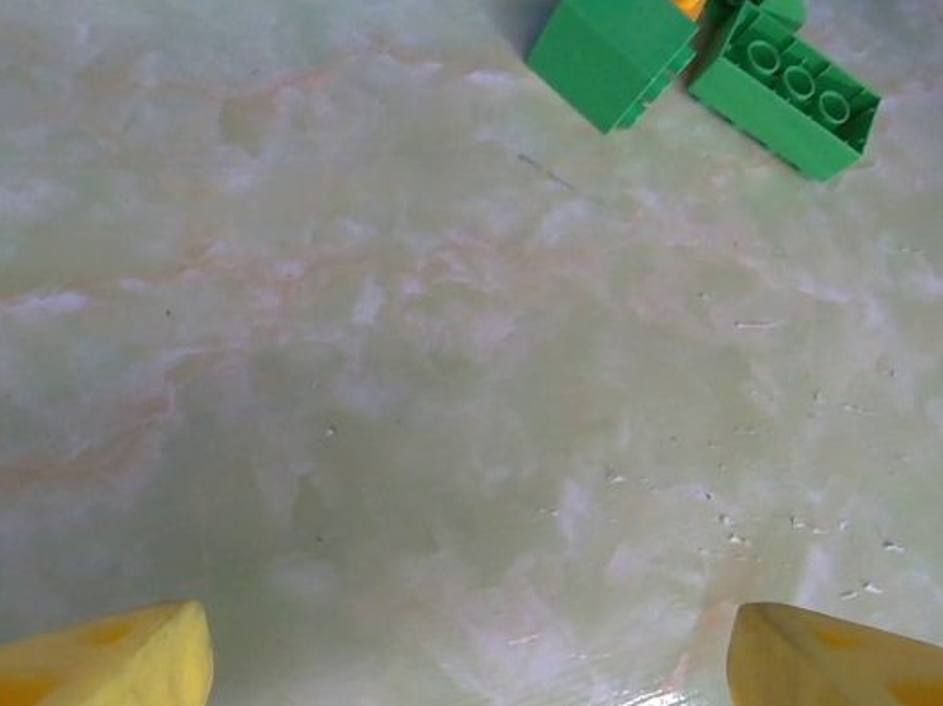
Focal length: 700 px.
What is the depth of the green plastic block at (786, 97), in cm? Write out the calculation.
Real span ≈ 3.8 cm
Endpoints: (757, 138), (817, 54)
Apparent span = √((817 − 757)² + (138 − 54)²) = 103 px
Distance from the camera = focal length × real span / apparent span = 700 × 3.8 / 103 = 25.8 cm
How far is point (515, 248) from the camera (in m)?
0.224
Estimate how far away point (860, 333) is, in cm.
25.7
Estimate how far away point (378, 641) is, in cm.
18.4
